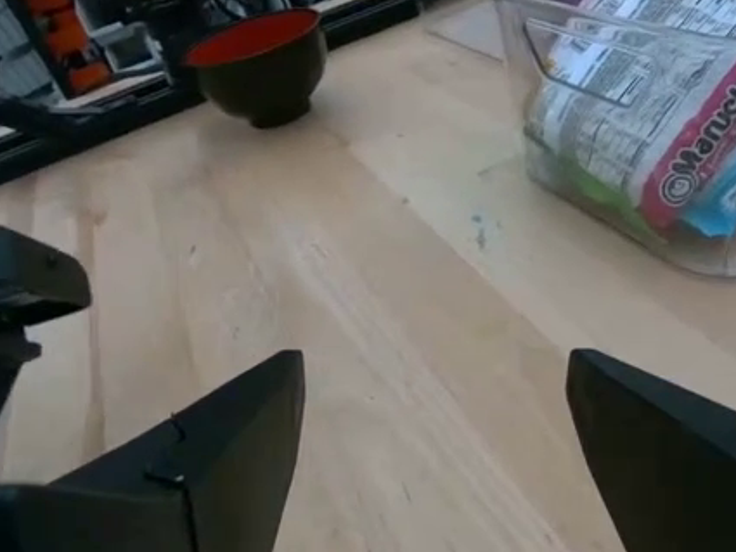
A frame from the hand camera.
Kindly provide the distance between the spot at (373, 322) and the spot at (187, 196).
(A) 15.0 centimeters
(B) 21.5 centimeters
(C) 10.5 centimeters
(B) 21.5 centimeters
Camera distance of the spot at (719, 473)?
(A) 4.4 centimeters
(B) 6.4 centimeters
(B) 6.4 centimeters
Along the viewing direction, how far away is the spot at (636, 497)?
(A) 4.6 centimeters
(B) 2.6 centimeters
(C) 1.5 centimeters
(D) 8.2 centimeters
(D) 8.2 centimeters
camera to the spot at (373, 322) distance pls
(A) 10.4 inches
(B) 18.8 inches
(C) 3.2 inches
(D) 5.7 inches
(A) 10.4 inches
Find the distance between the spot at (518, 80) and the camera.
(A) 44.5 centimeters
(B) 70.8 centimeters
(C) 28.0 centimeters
(C) 28.0 centimeters
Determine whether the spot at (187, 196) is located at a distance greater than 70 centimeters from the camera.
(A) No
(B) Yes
(A) No
